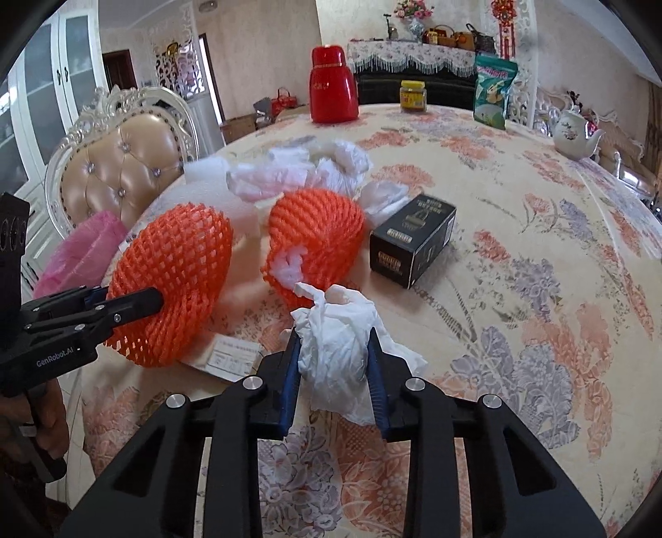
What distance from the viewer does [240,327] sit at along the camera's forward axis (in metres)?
0.186

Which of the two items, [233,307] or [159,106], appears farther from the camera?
[159,106]

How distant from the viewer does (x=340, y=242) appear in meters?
0.170

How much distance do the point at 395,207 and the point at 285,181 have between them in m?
0.101

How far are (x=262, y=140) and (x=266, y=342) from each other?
0.565 meters

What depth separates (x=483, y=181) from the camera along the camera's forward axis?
0.321 meters

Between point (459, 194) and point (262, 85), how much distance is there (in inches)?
164.02

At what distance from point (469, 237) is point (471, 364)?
0.141 m

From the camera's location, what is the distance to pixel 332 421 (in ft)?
0.434

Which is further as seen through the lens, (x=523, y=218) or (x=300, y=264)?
(x=523, y=218)

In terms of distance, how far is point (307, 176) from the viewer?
0.196 metres

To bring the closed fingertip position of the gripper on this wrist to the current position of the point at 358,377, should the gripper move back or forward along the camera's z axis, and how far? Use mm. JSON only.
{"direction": "back", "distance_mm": 30}

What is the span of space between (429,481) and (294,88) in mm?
4276

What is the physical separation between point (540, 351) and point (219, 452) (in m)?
0.204

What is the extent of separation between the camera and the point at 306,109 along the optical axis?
8.131 feet

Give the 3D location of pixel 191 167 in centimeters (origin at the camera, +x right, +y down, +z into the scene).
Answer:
(-17.4, -13.1, 26.0)

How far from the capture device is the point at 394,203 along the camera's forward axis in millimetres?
222

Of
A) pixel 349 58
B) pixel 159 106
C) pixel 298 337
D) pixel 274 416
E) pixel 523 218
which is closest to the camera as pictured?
pixel 274 416

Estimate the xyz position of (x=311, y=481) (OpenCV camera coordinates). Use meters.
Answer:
(-0.012, 0.115, 0.106)

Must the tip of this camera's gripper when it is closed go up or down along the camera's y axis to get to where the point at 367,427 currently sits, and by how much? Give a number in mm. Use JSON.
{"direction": "down", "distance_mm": 52}

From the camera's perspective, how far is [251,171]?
166 mm

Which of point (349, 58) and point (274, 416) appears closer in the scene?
point (274, 416)

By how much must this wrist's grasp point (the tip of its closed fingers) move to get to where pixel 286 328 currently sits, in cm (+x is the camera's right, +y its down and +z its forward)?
(-3.5, 0.4, 5.2)

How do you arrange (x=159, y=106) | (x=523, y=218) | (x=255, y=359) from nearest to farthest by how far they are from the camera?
(x=255, y=359), (x=523, y=218), (x=159, y=106)

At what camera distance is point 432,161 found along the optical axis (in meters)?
0.376

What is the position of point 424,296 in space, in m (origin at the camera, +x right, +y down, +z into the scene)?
(0.071, 0.018, 0.189)

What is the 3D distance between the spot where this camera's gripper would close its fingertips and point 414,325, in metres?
0.072
